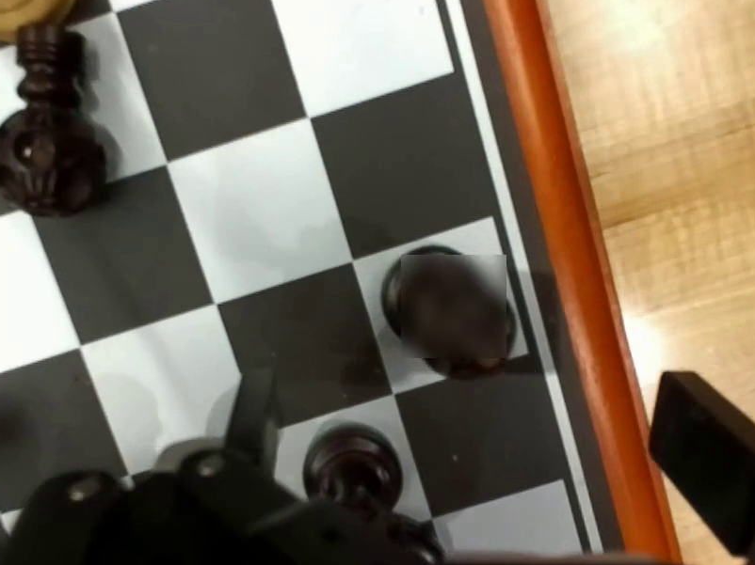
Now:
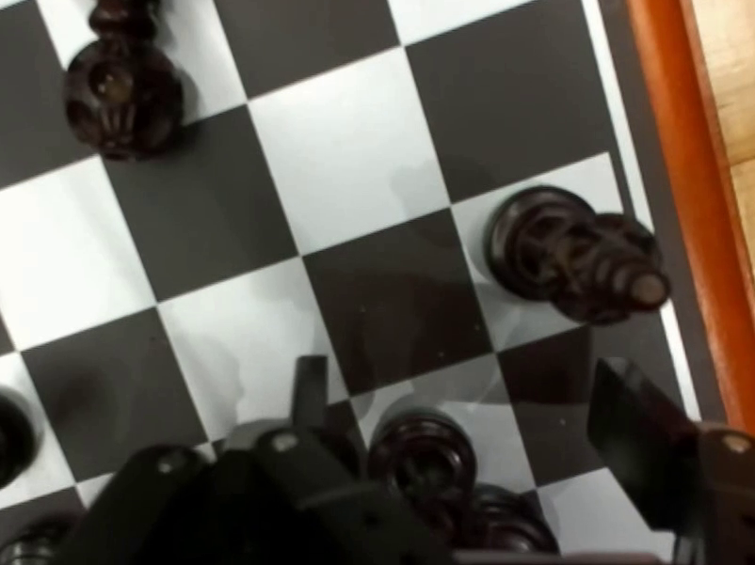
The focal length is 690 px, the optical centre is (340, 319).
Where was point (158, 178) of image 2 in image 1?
[82, 231]
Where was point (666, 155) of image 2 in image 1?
[544, 220]
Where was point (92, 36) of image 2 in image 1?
[21, 103]
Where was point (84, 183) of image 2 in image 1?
[12, 234]
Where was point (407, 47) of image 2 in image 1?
[312, 119]
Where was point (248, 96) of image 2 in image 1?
[168, 158]
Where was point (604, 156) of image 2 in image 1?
[489, 220]
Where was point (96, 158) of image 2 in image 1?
[23, 212]
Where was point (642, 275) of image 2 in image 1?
[483, 342]
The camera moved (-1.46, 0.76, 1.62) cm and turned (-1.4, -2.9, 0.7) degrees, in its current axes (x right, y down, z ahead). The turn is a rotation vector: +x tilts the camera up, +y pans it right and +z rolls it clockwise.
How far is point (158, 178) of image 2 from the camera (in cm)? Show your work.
Same point in image 1: (82, 231)
Lens distortion: small
Corrected for the turn = (82, 231) rotated by (1.4, 2.9, -0.7) degrees = (119, 218)
Shift in y = 218 − 178 = 40 px
Pixels from centre = 218 − 319 = -101 px
Depth = (focal length × move down − pixels from centre × move ahead) ÷ shift = (690 × 0.76 − (-101) × 1.62) ÷ 40 = (524.4 − (-163.62)) ÷ 40 = 688.02 ÷ 40 = 17.2 cm
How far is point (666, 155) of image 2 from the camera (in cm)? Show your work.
Same point in image 1: (544, 220)
Lens distortion: small
Corrected for the turn = (544, 220) rotated by (1.4, 2.9, -0.7) degrees = (582, 198)
Shift in x = 582 − 666 = -84 px
Pixels from centre = 582 − 340 = 242 px
Depth = (focal length × move right − pixels from centre × move ahead) ÷ shift = (690 × (-1.46) − 242 × 1.62) ÷ (-84) = (-1007.4 − 392.04) ÷ (-84) = -1399.44 ÷ (-84) = 16.7 cm
